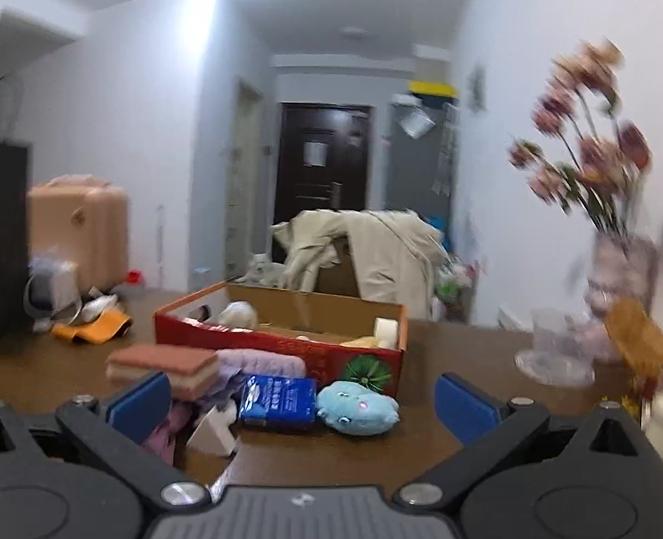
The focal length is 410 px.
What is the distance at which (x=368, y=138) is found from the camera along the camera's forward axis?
4.810 metres

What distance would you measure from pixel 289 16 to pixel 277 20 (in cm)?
15.0

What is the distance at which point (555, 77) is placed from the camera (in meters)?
0.613

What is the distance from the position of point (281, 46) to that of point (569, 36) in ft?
13.077

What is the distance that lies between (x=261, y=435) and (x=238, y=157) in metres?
4.102

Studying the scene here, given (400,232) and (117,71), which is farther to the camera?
(117,71)

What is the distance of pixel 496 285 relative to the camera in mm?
1756

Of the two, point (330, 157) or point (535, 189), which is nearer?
point (535, 189)

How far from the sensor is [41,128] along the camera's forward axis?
296.6 centimetres

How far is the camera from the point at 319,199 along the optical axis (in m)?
5.001

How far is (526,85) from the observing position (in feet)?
4.480

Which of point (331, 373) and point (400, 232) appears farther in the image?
point (400, 232)

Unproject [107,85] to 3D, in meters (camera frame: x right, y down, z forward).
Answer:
(-1.900, -1.609, 2.833)

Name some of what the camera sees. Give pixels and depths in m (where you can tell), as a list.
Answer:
- blue tissue pack [279, 401]: 0.397 m
- light blue plush toy [358, 407]: 0.393 m
- brown-and-cream layered sponge [164, 366]
- red cardboard box [281, 350]: 0.473 m

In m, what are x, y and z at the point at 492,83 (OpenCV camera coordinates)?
(0.880, -1.003, 1.905)

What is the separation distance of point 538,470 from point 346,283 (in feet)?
4.277

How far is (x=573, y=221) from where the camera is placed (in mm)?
994

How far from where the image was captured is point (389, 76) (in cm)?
457.1
